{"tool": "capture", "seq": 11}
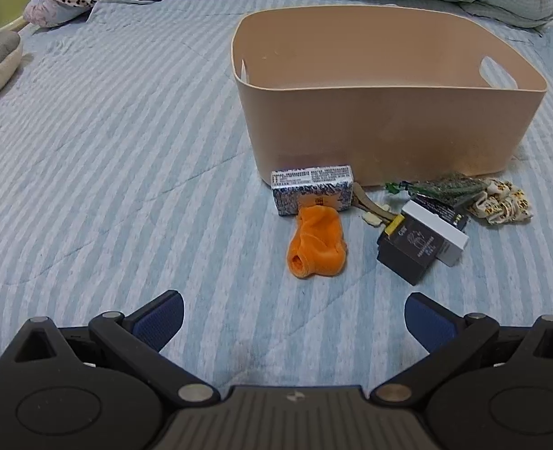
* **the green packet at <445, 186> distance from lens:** 0.261 meters.
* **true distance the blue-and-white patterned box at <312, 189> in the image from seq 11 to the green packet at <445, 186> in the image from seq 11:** 0.115 meters.
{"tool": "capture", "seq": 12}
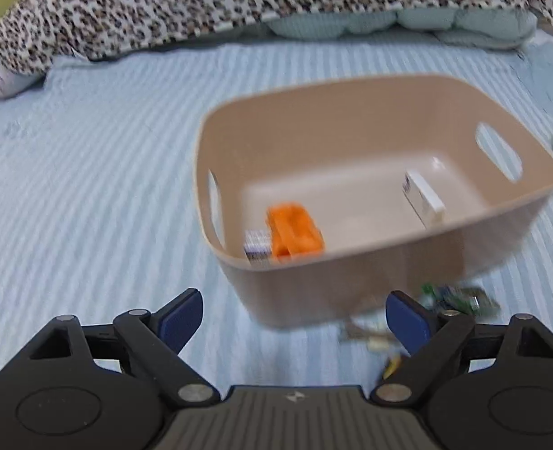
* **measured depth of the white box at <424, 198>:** 0.327 meters.
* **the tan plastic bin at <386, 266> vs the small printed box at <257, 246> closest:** The tan plastic bin.
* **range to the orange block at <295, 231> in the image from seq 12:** 0.272 meters.
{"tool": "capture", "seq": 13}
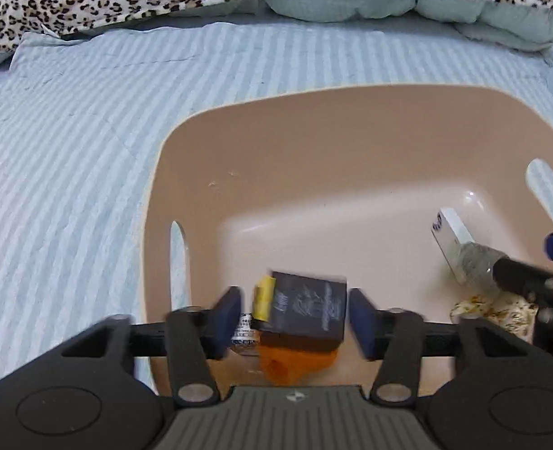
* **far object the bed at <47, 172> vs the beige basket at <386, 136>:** The bed.
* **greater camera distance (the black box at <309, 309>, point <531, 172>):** Point <531, 172>.
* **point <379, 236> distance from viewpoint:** 0.283 meters.
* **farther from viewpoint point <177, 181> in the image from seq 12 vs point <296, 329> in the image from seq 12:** Point <177, 181> in the image from seq 12.
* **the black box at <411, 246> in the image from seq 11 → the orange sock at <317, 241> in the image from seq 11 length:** 0.071 meters.
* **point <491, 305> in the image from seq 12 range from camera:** 0.245 meters.
